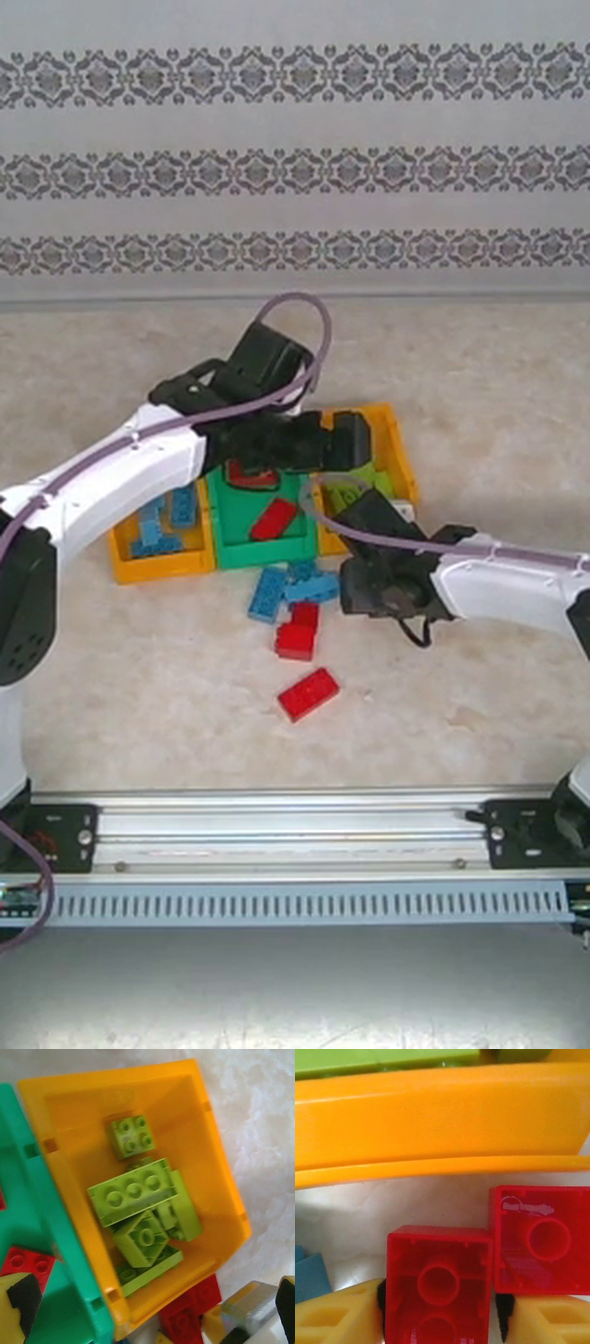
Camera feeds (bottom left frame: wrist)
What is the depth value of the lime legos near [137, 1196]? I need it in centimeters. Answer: 18.5 centimeters
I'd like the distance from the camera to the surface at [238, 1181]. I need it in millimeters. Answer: 289 millimeters
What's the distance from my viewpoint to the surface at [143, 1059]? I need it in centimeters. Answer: 23.9 centimeters
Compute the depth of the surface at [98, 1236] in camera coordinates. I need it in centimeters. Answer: 13.4 centimeters
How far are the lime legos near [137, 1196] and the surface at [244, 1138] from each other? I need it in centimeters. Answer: 18.3 centimeters
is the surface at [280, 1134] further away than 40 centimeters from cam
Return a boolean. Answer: false
